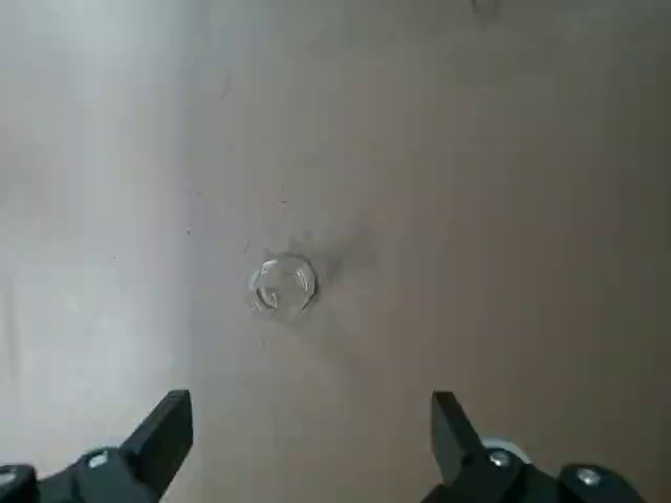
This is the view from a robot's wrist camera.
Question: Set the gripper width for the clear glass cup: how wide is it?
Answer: Approximately 9.6cm.

